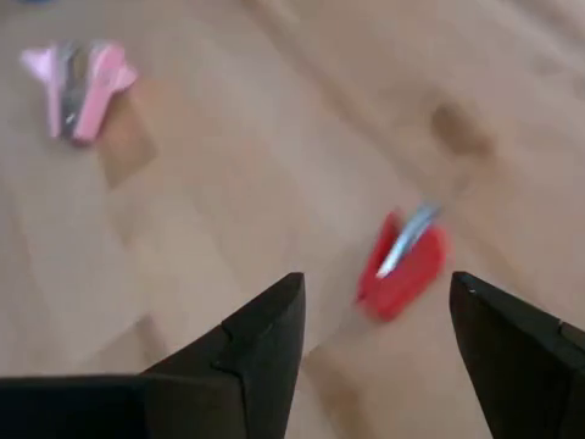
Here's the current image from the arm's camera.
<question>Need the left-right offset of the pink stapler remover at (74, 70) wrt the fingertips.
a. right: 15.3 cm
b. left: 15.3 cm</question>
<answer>b</answer>
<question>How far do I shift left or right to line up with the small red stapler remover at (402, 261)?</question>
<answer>Right: 1.1 cm.</answer>
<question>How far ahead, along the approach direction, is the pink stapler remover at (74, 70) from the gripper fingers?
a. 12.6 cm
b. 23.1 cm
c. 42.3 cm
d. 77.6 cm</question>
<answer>a</answer>
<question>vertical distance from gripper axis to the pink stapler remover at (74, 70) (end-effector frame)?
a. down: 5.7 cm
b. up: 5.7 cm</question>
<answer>b</answer>
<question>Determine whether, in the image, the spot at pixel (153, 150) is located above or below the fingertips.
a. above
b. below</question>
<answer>a</answer>
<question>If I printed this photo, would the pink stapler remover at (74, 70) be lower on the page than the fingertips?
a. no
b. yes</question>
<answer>a</answer>
